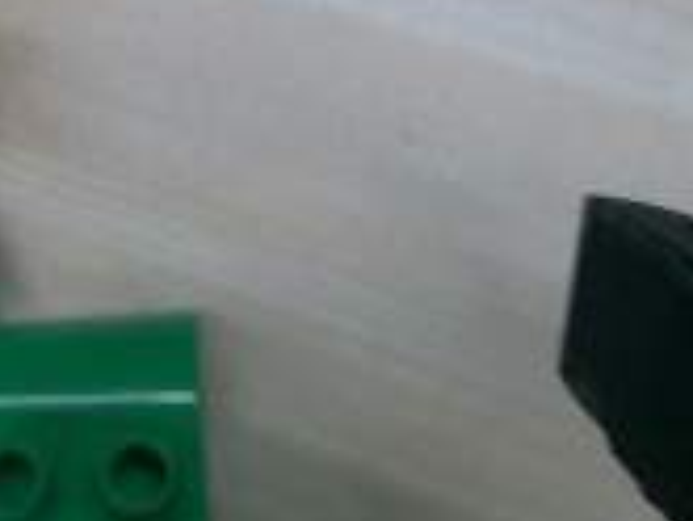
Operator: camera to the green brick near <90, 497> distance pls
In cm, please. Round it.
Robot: That's 11 centimeters.
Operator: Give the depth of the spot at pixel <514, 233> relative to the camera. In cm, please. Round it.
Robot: That's 15 centimeters.
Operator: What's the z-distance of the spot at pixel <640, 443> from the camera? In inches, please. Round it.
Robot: Close to 4 inches.
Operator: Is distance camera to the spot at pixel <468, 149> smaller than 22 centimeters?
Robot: Yes
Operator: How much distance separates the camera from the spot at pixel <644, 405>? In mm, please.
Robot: Around 90 millimeters.
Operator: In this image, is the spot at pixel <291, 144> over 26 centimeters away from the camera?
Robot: No
